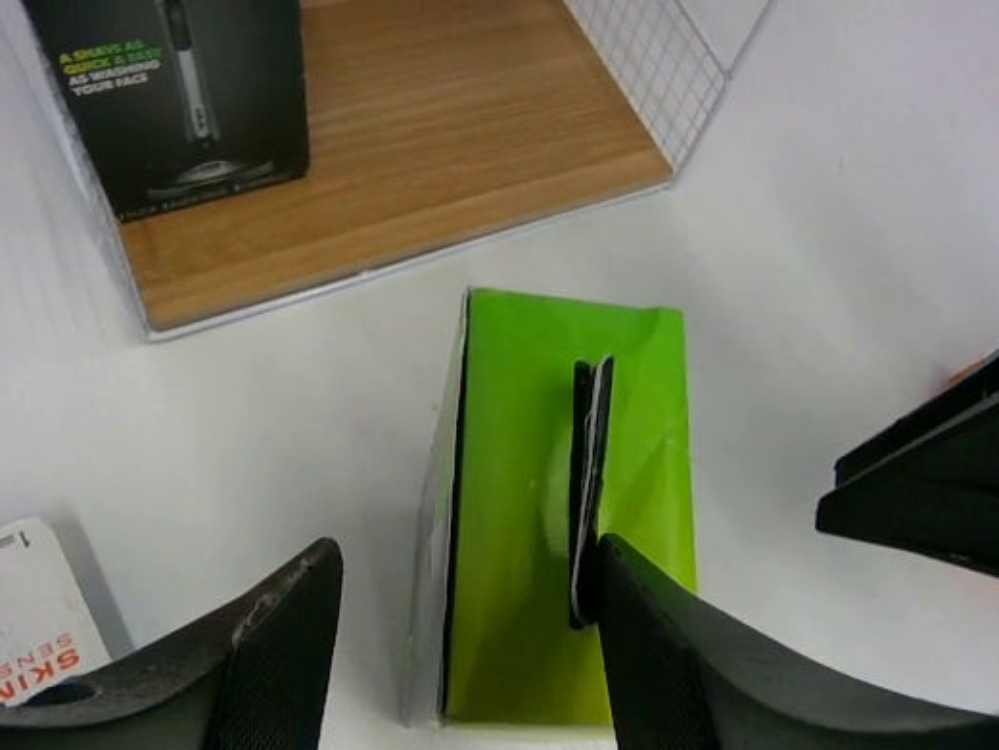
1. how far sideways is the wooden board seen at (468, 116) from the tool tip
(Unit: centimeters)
right: 0.2 centimeters
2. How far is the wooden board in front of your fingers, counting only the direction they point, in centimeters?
about 32.8 centimeters
